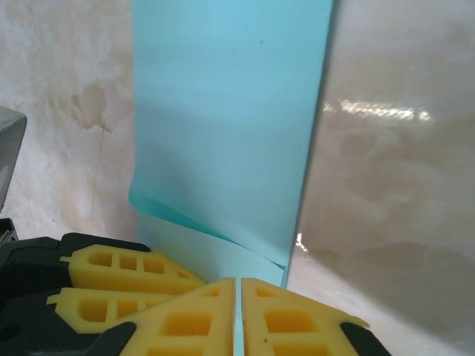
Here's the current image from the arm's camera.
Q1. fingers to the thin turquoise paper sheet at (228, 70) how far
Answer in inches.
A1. The gap is 3.1 in.

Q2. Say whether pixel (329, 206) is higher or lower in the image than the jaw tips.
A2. In the image, pixel (329, 206) appears higher than the jaw tips.

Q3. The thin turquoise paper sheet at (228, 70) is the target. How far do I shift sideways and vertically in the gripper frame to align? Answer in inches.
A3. Go 0.2 in left and 2.4 in up.

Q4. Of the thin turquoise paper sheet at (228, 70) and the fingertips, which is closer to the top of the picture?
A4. The thin turquoise paper sheet at (228, 70) is closer to the top edge than the fingertips.

